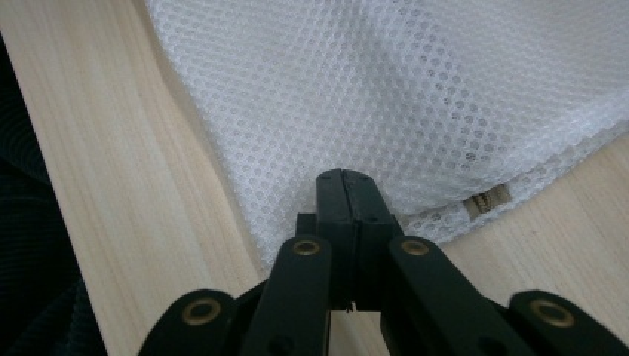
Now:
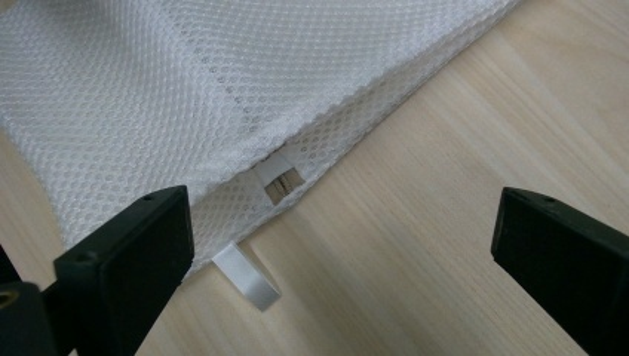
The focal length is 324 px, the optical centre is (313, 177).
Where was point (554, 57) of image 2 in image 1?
out of view
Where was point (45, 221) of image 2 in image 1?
[119, 202]
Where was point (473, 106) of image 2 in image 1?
out of view
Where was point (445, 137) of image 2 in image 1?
out of view
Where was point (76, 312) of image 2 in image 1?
on the gripper
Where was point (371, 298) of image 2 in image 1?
out of view
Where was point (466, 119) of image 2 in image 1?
out of view
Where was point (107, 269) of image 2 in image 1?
on the gripper
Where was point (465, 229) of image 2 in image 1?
out of view
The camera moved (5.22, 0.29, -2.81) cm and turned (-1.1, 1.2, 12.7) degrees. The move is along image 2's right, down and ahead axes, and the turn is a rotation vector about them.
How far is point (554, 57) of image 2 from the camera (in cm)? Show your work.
In image 1: out of view, so can't triangulate
Depth by eye ~ 14.3 cm
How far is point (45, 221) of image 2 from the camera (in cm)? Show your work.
In image 1: (119, 202)
Lens distortion: small
Corrected for the turn = (119, 202) rotated by (1.1, -1.2, -12.7) degrees = (120, 239)
Parallax in x = 120 - 45 = 75 px
Pixels from centre = 120 - 313 = -193 px
Depth = (focal length * move right - pixels from centre * move ahead) / parallax = (324 * 5.22 - (-193) * (-2.81)) / 75 = (1691.28 - 542.33) / 75 = 1148.95 / 75 = 15.3 cm
